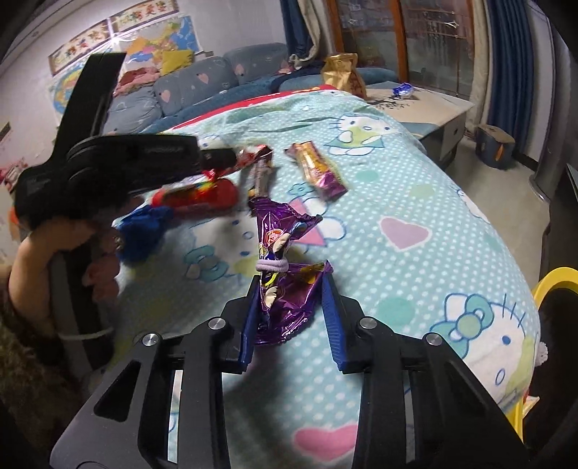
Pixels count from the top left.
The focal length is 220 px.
How far back is the blue glove at (145, 231) relative to the purple wrapper at (285, 299), as seen by the camera? Use centimeters. Tell me briefly.

6.9 centimeters, approximately.

The point at (245, 365): more than 3.9 centimeters from the lens or not?

yes

Find the distance between the point at (280, 69) and the camera. Use centimeters. Tell me briefly.

Somewhere near 235.2 centimeters.

Can you tell how far the point at (188, 211) is from the camera? Use centimeters. Tell me briefly.

I'd say 19.9 centimeters.

Find the real distance, not the image one, between the blue glove at (145, 231) and the purple wrapper at (285, 299). Use centimeters. Tell me briefly.

My estimate is 15.3 centimeters.

How far does the point at (161, 217) lie from the point of view of this shot? Use centimeters. Tell me briefly.

Depth: 19.0 centimeters.

Give me the depth of the point at (242, 208). Use centimeters. Tell me briefly.

That's 19.1 centimeters.

How far off is the point at (425, 306) from whoever took this picture? Use centimeters. Tell me briefly.

It's roughly 9.7 centimeters from the lens.

